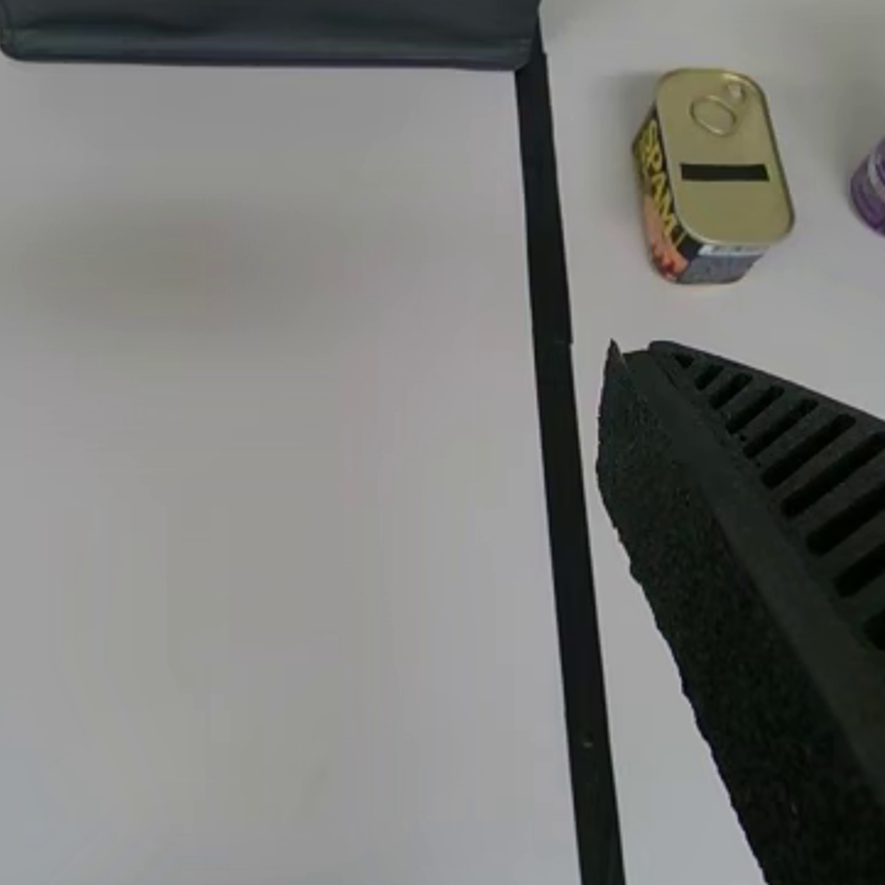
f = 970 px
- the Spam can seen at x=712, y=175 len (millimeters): 109
